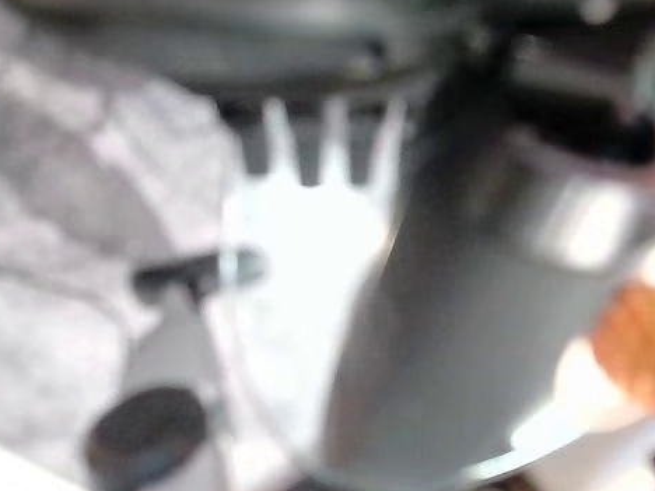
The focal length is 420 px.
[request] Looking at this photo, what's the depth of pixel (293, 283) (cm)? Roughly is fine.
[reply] 22
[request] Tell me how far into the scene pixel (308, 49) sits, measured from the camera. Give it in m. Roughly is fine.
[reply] 0.06
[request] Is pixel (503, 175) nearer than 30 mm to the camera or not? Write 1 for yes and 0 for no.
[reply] 0
